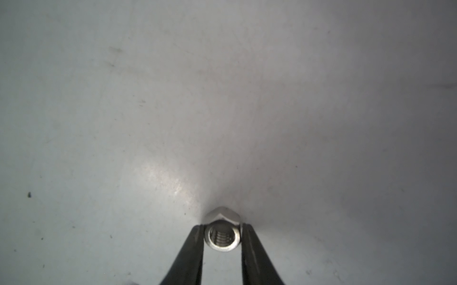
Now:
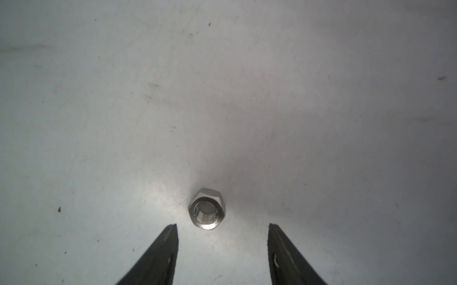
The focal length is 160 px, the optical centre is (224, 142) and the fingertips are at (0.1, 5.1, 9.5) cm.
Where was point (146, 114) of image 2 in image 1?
[110, 86]
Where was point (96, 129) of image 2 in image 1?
[56, 104]
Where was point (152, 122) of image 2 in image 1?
[118, 96]
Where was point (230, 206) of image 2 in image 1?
[211, 191]
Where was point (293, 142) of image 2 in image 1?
[283, 117]
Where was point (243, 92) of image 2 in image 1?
[222, 56]
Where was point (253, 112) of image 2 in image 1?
[235, 80]
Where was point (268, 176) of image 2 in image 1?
[253, 157]
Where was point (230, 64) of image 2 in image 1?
[205, 18]
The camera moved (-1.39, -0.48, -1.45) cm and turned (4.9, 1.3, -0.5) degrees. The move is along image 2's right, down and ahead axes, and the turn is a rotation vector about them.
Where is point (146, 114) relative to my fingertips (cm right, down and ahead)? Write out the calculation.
In image 1: (110, 86)
Lens distortion: small
Corrected for the turn = (110, 86) rotated by (-4.9, -1.3, 0.5) degrees = (108, 99)
Shift in x = 108 - 146 = -38 px
Pixels from centre = 108 - 224 = -116 px
Depth = (focal length * move right - pixels from centre * move ahead) / shift = (160 * (-1.39) - (-116) * (-1.45)) / (-38) = (-222.4 - 168.2) / (-38) = -390.6 / (-38) = 10.3 cm
Right of the camera = (x - centre x) * depth / focal length = (146 - 224) * 10.3 / 160 = -5.0 cm
Down from the camera = (y - centre y) * depth / focal length = (114 - 142) * 10.3 / 160 = -1.8 cm
Offset = (right, down, depth) - fingertips = (-5.0, -1.8, 10.3) - (0.1, 5.1, 9.5) = (-5.1, -6.9, 0.8) cm
Between the fingers? no
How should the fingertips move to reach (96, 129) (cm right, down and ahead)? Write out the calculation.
In image 1: (56, 104)
Lens distortion: small
Corrected for the turn = (56, 104) rotated by (-4.9, -1.3, 0.5) degrees = (51, 116)
Shift in x = 51 - 96 = -45 px
Pixels from centre = 51 - 224 = -173 px
Depth = (focal length * move right - pixels from centre * move ahead) / shift = (160 * (-1.39) - (-173) * (-1.45)) / (-45) = (-222.4 - 250.85) / (-45) = -473.25 / (-45) = 10.5 cm
Right of the camera = (x - centre x) * depth / focal length = (96 - 224) * 10.5 / 160 = -8.4 cm
Down from the camera = (y - centre y) * depth / focal length = (129 - 142) * 10.5 / 160 = -0.9 cm
Offset = (right, down, depth) - fingertips = (-8.4, -0.9, 10.5) - (0.1, 5.1, 9.5) = (-8.5, -6.0, 1.0) cm
Between the fingers? no
